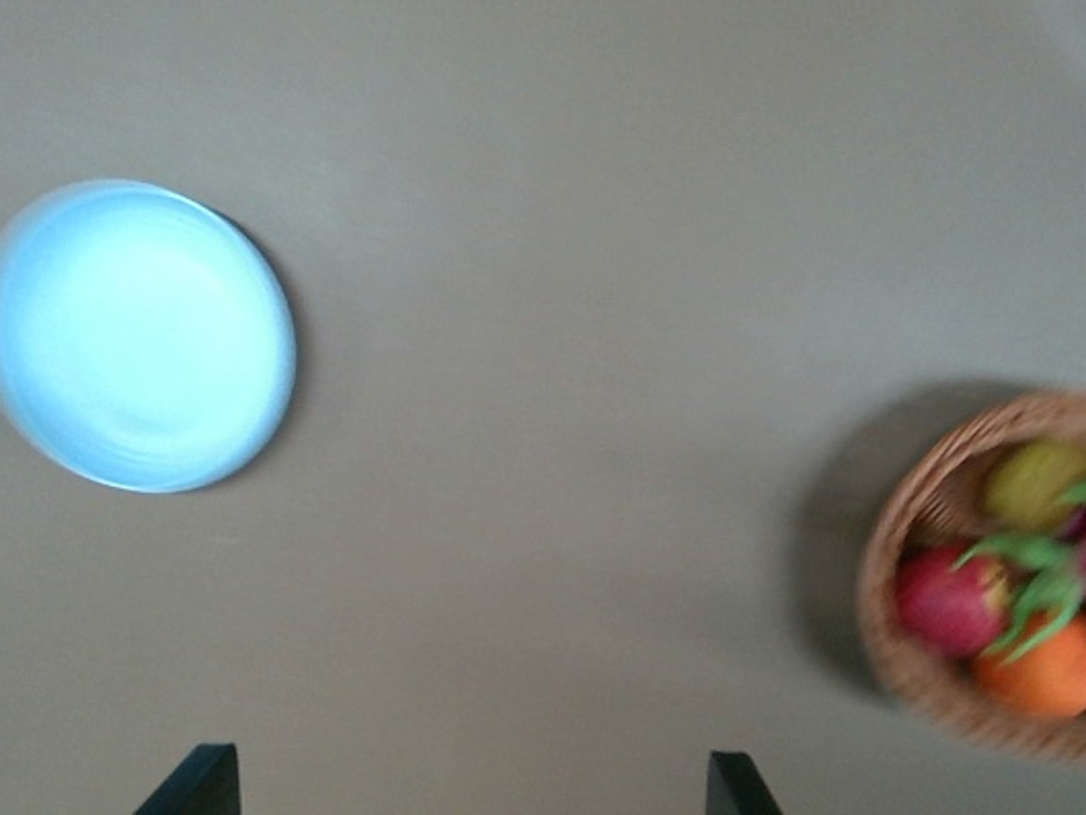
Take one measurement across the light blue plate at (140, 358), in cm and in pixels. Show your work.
Physical span ≈ 19.9 cm
Opposite edges: (70, 467), (200, 206)
Span in the image = √((200 − 70)² + (467 − 206)²) = 292 px
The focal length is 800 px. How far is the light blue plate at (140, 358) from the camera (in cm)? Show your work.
Depth = focal length × physical span ÷ span in the image = 800 × 19.9 ÷ 292 = 54.5 cm
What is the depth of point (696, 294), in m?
0.538
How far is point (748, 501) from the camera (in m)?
0.566
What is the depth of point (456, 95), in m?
0.515
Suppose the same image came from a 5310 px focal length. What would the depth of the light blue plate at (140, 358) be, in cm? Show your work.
Depth = focal length × physical span ÷ span in the image = 5310 × 19.9 ÷ 292 = 361.9 cm
